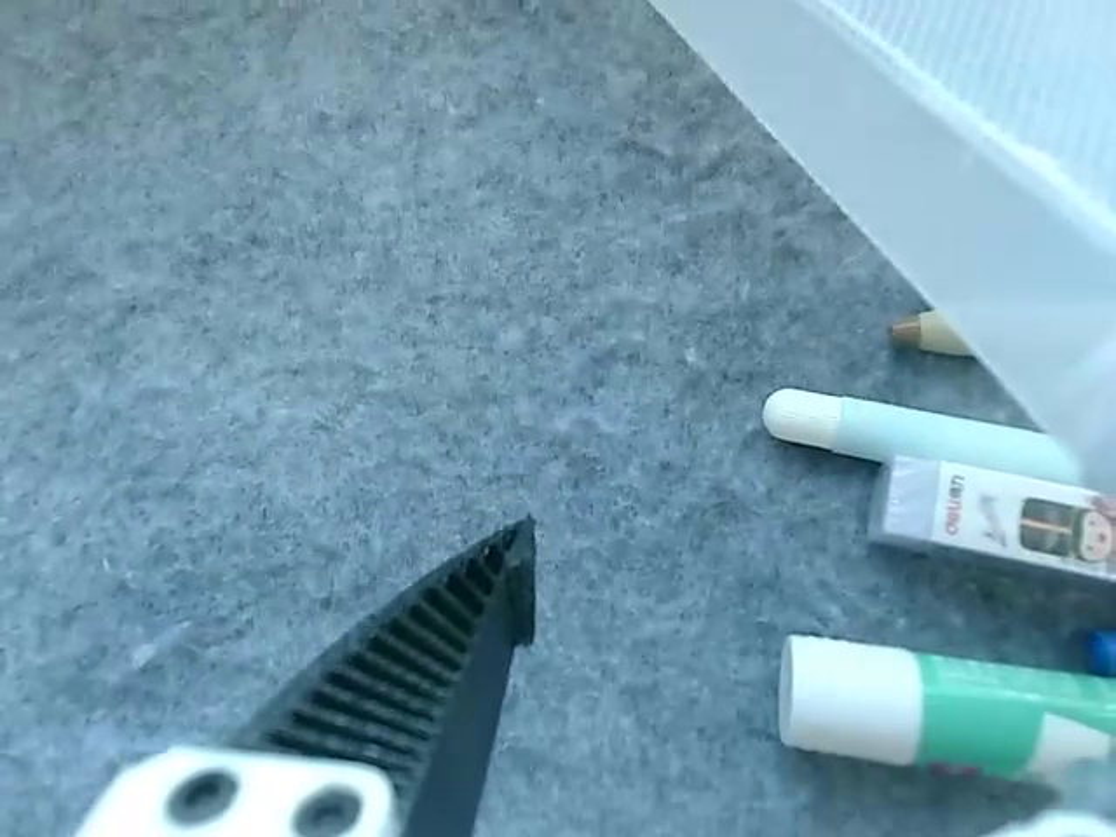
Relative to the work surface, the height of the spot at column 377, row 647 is 6.2 centimeters.
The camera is 16.5 centimeters above the work surface.
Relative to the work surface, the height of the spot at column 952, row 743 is 1.6 centimeters.
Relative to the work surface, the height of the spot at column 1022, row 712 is 1.7 centimeters.
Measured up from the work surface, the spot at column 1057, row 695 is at 1.5 centimeters.
